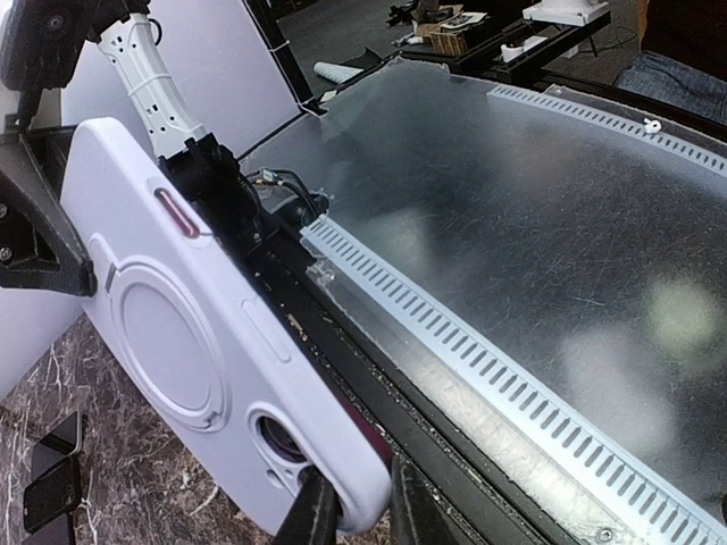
* **point (95,403) range from camera (inches):** 17.2
* **point (486,256) depth (inches):** 14.0
* **point (501,39) range from camera (inches):** 24.8
* **estimated depth of point (479,422) (inches):** 10.3
* **depth to point (617,281) (inches):** 11.2
* **which nearer point (253,57) or point (169,131):** point (169,131)
* **Euclidean distance point (486,256) to point (253,57) (inches):** 22.8
* **spatial distance point (169,131) to point (501,39) (inches):** 24.5
